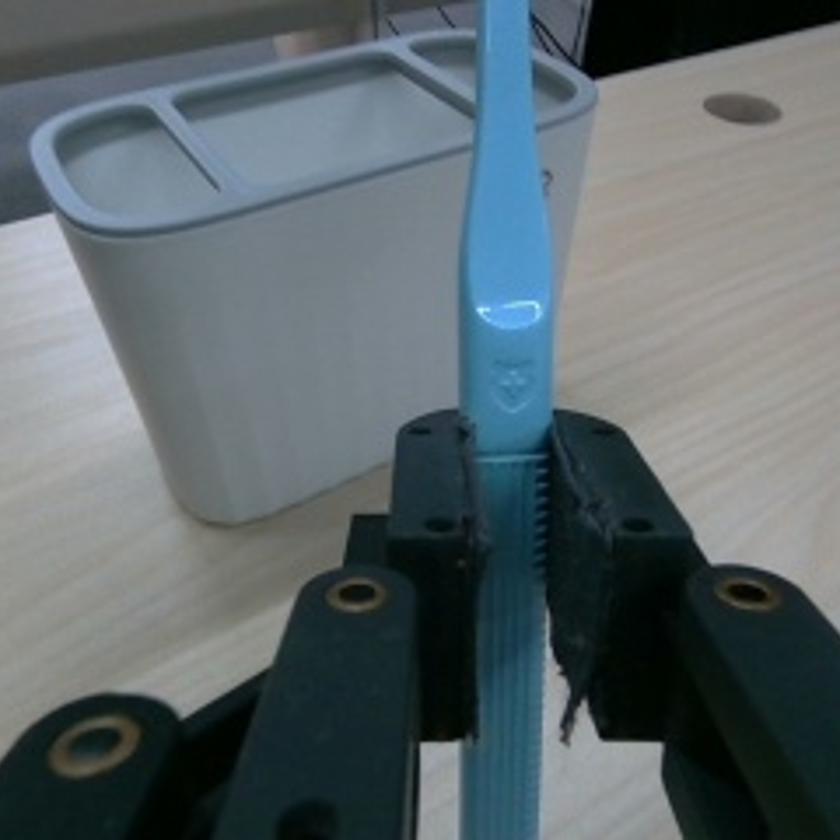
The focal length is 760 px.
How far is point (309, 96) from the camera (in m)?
0.24
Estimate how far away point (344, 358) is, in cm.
21.6
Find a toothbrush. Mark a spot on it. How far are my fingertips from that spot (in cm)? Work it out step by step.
Where the fingertips would meet: at (509, 471), depth ≈ 11.4 cm
Toothbrush: at (509, 264), depth ≈ 9.2 cm
Forward = object depth - fingertip depth = 9.2 - 11.4 = -2.2 cm
Right of the fingertips ≈ -0.2 cm
Down from the fingertips ≈ -2.6 cm
Distance = √(forward² + right² + down²) = √((-2.2)² + (-0.2)² + (-2.6)²) = 3.4 cm
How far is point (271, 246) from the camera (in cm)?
17.9
